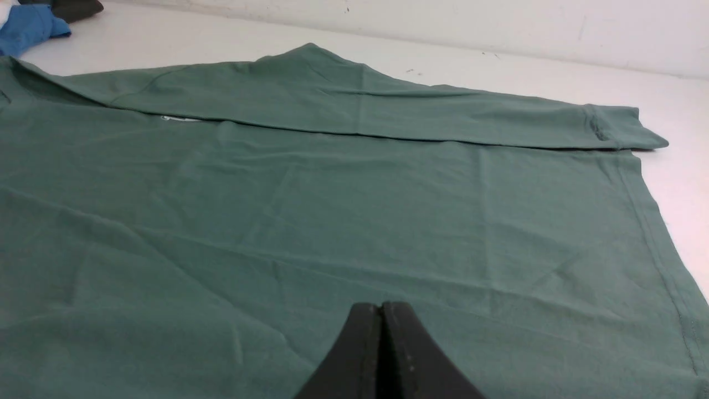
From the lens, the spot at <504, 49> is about 76.8 centimeters away.
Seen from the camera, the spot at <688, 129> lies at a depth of 58.4 centimeters.
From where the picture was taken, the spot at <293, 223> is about 37.9 centimeters away.
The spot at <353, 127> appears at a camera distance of 52.0 centimeters.
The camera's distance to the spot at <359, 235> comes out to 37.6 centimeters.
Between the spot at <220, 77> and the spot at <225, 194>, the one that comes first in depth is the spot at <225, 194>.
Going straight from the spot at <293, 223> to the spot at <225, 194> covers 6.6 centimeters.
